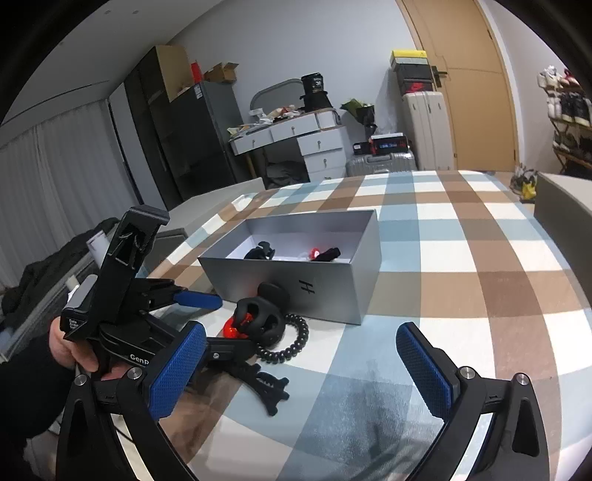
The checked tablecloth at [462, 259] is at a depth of 8.1 inches.
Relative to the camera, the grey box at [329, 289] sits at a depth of 6.8 inches.
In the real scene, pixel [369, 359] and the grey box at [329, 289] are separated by 2.5 inches, point to point.
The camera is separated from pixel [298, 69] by 62.7 inches.
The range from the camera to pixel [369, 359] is 6.0 inches.
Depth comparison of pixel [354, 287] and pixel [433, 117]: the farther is pixel [433, 117].
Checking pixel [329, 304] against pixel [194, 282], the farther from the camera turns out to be pixel [194, 282].
